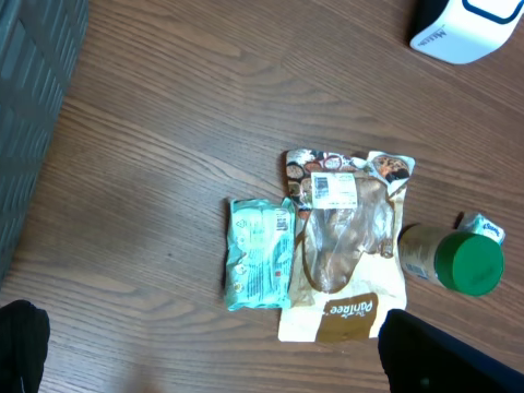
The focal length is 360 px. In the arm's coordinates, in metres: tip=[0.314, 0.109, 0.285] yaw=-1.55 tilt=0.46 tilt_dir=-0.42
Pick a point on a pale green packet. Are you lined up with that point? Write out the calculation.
Pale green packet: pixel (262, 219)
Going straight down, the gripper lands at: (153, 217)
Offset right in the image ≈ 0.114 m
Offset up in the image ≈ -0.001 m
Image right, in the arm's axes = (cos(yaw), sin(yaw)) = (cos(-1.55), sin(-1.55)) = (0.021, -1.000)
Image up, in the arm's axes = (-sin(yaw), cos(yaw)) = (1.000, 0.021)
Move = offset right · image right + offset up · image up = 0.114 · (0.021, -1.000) + (-0.001) · (1.000, 0.021) = (0.001, -0.114) m
Target = tip + move = (0.314, 0.109) + (0.001, -0.114) = (0.315, -0.005) m
Distance to move = √(0.001² + (-0.114)²) = 0.114 m
Lined up (within 0.02 m)? 0.114 ≥ 0.02, so no
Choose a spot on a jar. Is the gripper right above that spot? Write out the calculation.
Jar: pixel (454, 258)
Going straight down, the gripper lands at: (153, 217)
Offset right in the image ≈ 0.302 m
Offset up in the image ≈ -0.036 m
Image right, in the arm's axes = (cos(yaw), sin(yaw)) = (cos(-1.55), sin(-1.55)) = (0.021, -1.000)
Image up, in the arm's axes = (-sin(yaw), cos(yaw)) = (1.000, 0.021)
Move = offset right · image right + offset up · image up = 0.302 · (0.021, -1.000) + (-0.036) · (1.000, 0.021) = (-0.030, -0.303) m
Target = tip + move = (0.314, 0.109) + (-0.030, -0.303) = (0.284, -0.194) m
Distance to move = √((-0.030)² + (-0.303)²) = 0.304 m
Lined up (within 0.02 m)? 0.304 ≥ 0.02, so no
